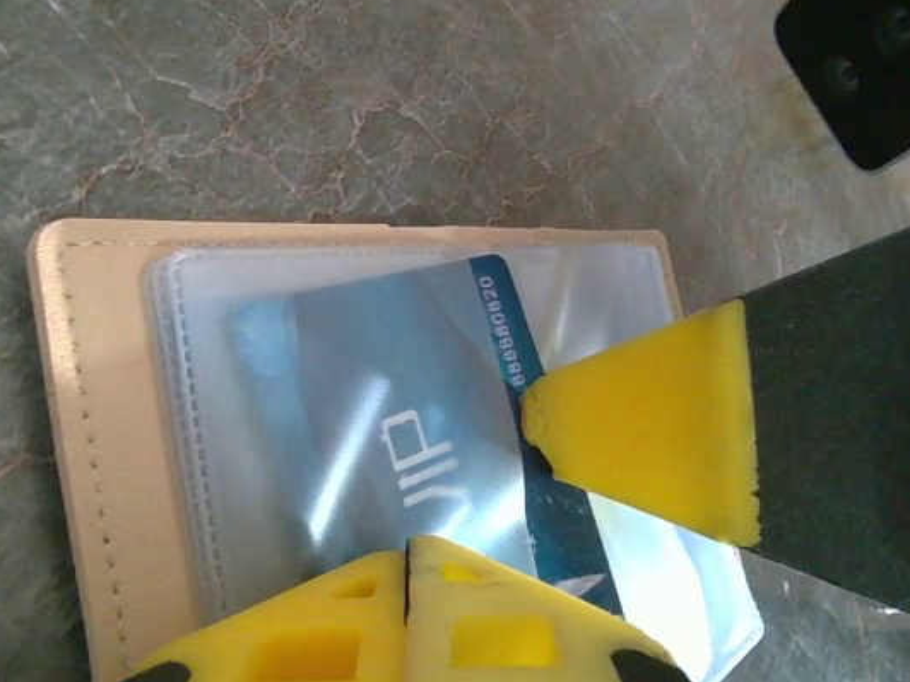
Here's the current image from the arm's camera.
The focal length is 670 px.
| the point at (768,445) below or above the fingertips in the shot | above |
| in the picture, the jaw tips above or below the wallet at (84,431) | below |
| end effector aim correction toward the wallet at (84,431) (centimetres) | 4 left, 3 up |
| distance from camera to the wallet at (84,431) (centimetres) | 8 |
